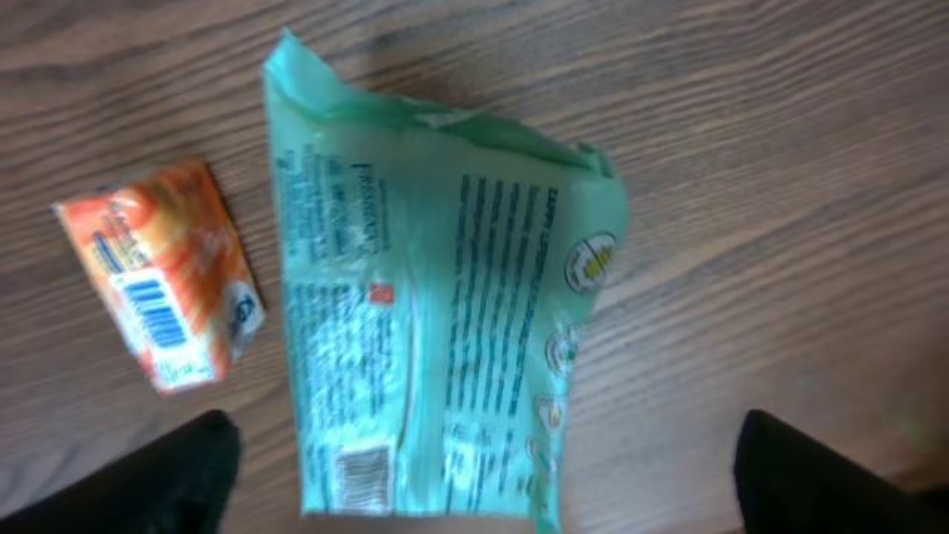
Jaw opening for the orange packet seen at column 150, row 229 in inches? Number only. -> 2.1
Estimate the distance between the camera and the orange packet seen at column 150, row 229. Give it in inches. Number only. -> 6.0
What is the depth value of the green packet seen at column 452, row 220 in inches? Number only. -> 3.5
